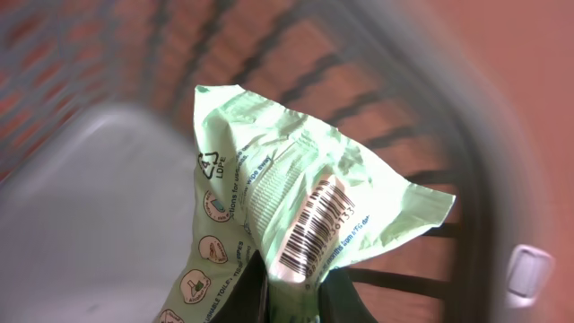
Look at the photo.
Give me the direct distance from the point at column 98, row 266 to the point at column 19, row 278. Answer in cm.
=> about 5.2 centimeters
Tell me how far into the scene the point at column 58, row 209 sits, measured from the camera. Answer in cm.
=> about 25.1 centimeters
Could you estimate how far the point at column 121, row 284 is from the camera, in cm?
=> about 26.1 centimeters
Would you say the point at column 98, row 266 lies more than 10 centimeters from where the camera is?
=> yes
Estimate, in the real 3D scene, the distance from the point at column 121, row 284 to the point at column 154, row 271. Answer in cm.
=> about 2.9 centimeters
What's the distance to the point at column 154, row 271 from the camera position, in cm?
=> about 27.6 centimeters
